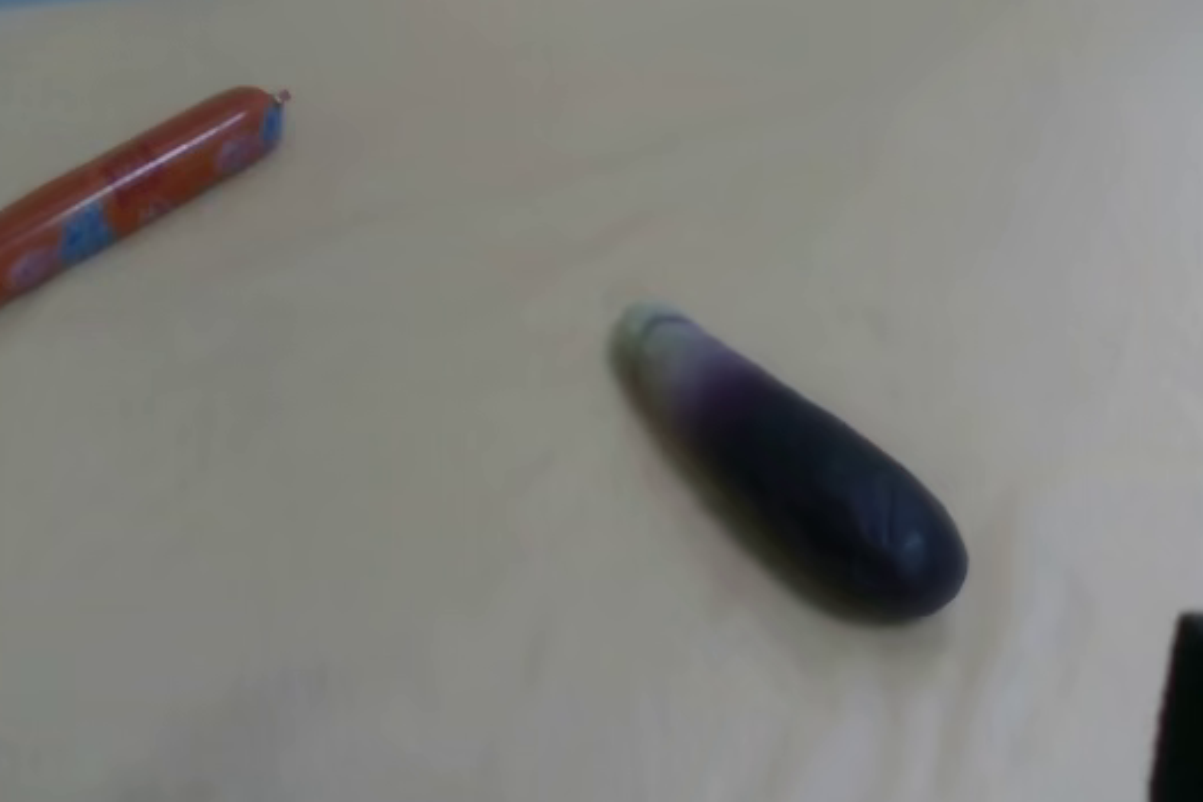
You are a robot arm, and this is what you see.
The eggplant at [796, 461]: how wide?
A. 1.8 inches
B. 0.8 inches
A.
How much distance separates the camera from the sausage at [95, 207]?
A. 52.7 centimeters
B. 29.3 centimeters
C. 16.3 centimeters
A.
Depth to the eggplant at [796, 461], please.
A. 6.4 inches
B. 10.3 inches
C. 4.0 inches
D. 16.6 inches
D.
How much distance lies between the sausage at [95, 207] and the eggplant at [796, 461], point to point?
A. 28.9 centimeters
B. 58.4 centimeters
A.
